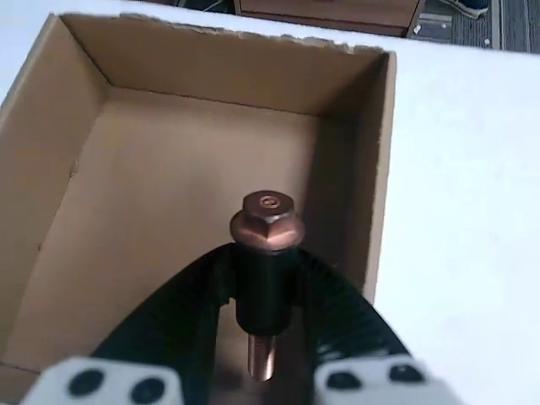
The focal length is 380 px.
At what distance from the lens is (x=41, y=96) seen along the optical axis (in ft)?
0.575

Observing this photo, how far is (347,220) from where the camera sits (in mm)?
193

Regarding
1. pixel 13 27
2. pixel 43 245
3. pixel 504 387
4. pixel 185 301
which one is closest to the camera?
pixel 185 301

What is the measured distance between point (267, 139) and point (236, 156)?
0.066 ft

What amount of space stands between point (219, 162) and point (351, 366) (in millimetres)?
148

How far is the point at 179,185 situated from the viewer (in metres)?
0.204

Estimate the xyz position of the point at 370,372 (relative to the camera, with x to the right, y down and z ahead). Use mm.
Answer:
(19, 35, 78)

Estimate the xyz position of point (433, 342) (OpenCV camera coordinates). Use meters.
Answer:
(0.070, 0.063, 0.174)

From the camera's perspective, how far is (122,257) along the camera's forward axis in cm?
18.9

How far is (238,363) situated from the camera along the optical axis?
0.556 feet

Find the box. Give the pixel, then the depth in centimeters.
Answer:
[212,76], 20.5 centimeters

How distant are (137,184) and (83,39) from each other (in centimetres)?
7.7

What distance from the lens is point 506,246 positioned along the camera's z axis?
0.190m

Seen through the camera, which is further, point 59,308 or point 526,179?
point 526,179

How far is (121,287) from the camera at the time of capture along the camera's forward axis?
0.183 metres

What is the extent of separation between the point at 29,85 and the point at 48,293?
96 millimetres

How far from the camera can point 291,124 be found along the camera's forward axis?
215 mm

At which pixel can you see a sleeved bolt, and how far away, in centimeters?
[267,223], 11.1 centimeters

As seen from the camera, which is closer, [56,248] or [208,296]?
[208,296]
